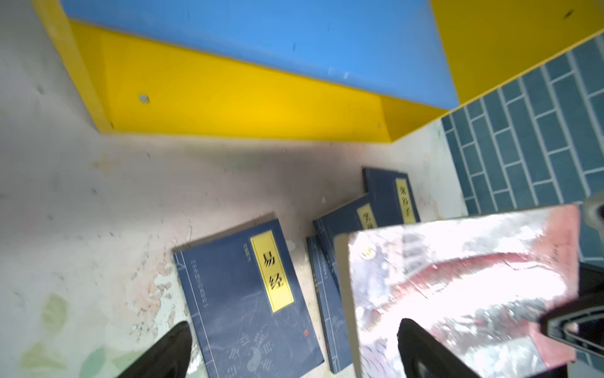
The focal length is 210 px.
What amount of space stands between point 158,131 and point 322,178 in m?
0.234

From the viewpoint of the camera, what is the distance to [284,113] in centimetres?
32.6

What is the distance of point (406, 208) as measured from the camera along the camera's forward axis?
1.423 feet

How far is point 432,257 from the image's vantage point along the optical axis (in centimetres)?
16.1

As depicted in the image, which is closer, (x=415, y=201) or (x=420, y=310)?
(x=420, y=310)

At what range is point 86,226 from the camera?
0.196 metres

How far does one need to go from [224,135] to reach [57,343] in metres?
0.241

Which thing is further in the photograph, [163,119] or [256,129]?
[256,129]

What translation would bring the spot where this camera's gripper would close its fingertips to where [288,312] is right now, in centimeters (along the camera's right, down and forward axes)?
(-0.9, 7.9, 17.1)

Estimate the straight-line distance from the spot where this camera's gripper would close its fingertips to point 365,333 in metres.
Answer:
0.085

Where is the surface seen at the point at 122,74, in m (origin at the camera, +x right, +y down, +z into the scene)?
(-0.180, -0.125, 0.221)

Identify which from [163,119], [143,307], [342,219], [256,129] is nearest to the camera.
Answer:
[143,307]

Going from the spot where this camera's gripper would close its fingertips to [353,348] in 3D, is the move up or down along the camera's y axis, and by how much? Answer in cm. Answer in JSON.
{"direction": "down", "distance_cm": 5.2}

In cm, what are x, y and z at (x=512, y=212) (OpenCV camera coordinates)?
(17.6, 0.7, 17.0)

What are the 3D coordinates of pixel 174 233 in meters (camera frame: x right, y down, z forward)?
(-0.132, 0.032, 0.232)

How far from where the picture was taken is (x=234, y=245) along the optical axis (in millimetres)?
253

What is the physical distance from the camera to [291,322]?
26.6 cm

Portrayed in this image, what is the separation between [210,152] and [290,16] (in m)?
0.161

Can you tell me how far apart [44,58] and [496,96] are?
90.5 centimetres

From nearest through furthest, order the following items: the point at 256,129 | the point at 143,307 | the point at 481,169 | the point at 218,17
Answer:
1. the point at 218,17
2. the point at 143,307
3. the point at 256,129
4. the point at 481,169

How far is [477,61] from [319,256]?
1.248 feet

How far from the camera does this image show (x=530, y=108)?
54.6 centimetres

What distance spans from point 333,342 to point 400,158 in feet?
1.255

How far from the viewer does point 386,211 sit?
0.406m

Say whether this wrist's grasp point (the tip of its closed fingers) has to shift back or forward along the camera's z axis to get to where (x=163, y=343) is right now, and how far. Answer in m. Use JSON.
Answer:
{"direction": "back", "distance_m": 0.022}

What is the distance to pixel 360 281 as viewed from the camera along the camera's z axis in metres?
0.151

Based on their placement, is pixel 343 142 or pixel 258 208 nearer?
pixel 258 208
